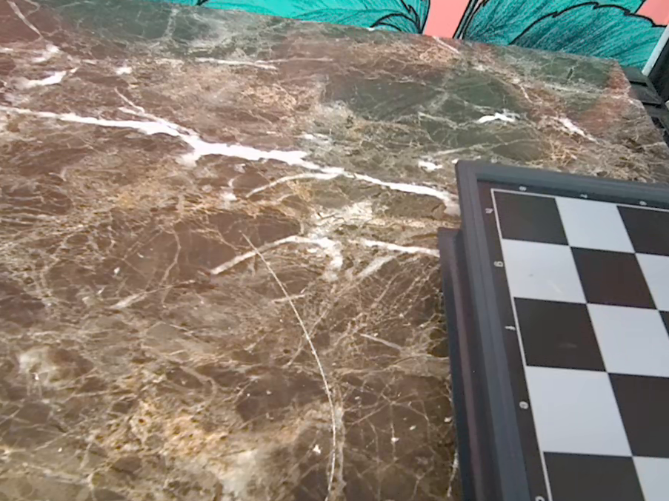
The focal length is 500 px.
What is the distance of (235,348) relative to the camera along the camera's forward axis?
194 millimetres

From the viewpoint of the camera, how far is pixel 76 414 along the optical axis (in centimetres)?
17.2

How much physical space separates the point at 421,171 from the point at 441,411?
13.8 cm

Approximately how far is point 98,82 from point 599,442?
0.993 ft

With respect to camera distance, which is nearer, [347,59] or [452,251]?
[452,251]

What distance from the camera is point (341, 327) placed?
0.205 metres

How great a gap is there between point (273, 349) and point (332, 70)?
8.05 inches

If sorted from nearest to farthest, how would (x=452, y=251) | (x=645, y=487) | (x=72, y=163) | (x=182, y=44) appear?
1. (x=645, y=487)
2. (x=452, y=251)
3. (x=72, y=163)
4. (x=182, y=44)

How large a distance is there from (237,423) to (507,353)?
0.096 meters

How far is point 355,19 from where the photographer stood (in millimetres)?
421

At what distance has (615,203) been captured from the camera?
213 mm

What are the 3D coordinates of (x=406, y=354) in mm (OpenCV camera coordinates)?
(30, 40, 197)

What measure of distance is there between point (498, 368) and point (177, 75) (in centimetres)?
25.5

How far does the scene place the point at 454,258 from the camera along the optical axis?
227mm

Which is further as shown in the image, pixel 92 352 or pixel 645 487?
pixel 92 352

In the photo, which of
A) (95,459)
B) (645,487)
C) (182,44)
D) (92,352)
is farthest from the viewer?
(182,44)

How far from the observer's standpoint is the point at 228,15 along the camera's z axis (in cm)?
37.7

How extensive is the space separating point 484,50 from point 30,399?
13.59 inches

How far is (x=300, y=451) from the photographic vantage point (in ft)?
0.549

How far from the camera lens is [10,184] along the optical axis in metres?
0.247

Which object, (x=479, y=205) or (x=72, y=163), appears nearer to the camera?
(x=479, y=205)

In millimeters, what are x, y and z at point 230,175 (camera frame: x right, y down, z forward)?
(-50, -33, 264)

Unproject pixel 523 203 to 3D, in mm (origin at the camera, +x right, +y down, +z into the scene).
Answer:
(79, -17, 207)
